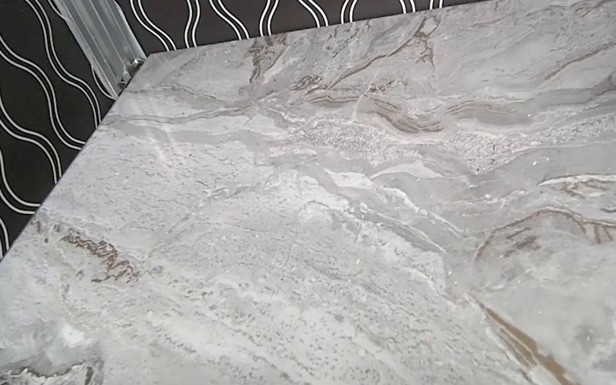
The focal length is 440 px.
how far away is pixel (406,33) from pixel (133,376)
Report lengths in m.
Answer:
0.296 metres
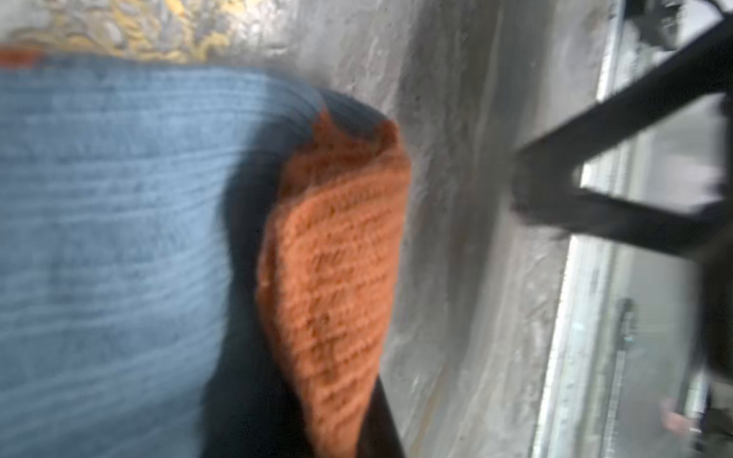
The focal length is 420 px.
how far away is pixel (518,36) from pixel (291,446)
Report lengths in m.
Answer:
0.129 metres
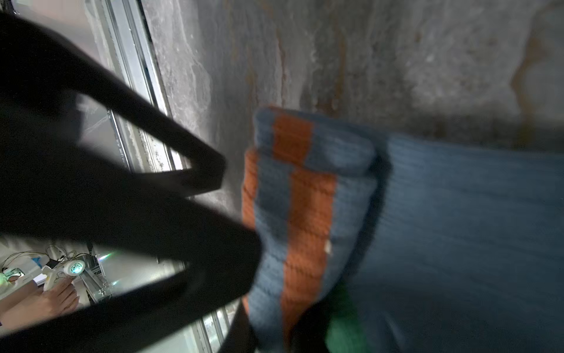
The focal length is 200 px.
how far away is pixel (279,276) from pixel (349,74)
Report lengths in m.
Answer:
0.065 metres
